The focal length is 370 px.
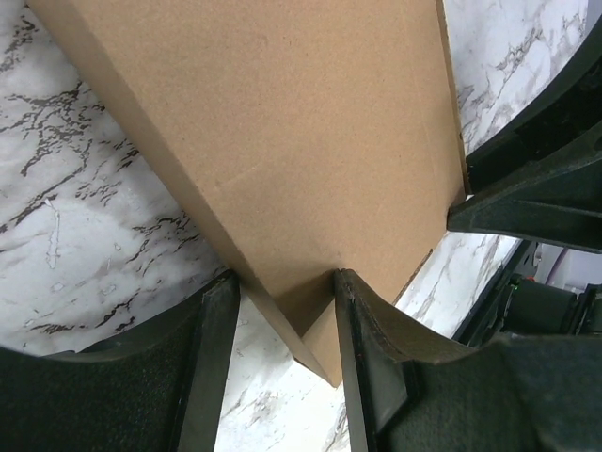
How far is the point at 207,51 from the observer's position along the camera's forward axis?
90mm

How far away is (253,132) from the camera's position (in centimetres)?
10.5

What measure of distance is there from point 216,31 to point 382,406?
9.1cm

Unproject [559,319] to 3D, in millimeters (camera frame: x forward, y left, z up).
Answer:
(363, -254, -88)

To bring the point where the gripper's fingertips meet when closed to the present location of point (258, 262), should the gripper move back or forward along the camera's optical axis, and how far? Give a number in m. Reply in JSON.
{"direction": "back", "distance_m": 0.031}

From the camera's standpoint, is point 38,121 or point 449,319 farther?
point 449,319

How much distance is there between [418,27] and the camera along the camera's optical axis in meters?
0.15

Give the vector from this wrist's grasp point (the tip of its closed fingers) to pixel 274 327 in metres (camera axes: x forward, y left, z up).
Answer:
(0.015, 0.006, -0.024)

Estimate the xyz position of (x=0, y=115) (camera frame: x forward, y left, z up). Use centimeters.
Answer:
(9.1, 7.6, 2.9)

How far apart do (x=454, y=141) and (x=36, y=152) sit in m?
0.18

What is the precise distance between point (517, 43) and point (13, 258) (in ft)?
1.20

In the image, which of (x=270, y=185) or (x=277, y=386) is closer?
(x=270, y=185)

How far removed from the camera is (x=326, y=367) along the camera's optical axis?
0.515ft

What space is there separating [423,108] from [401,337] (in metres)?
0.12

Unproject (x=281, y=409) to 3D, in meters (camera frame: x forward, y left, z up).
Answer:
(0.193, 0.012, -0.094)

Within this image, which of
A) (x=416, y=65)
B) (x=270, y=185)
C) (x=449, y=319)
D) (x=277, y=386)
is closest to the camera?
(x=270, y=185)

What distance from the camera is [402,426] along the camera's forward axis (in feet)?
0.20

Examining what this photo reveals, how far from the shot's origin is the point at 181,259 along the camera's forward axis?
134 mm

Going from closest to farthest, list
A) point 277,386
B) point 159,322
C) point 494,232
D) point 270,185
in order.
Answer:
1. point 159,322
2. point 270,185
3. point 277,386
4. point 494,232

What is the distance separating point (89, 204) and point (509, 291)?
41.0cm

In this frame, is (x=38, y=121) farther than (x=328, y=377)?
No

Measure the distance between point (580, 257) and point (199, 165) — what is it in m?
0.76

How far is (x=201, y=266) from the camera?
141mm

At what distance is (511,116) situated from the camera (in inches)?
12.84

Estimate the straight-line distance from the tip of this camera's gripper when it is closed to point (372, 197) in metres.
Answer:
0.05

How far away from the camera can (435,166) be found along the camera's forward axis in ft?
0.60

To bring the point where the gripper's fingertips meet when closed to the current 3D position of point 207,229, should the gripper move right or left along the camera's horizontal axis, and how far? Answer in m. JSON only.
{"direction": "left", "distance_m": 0.025}
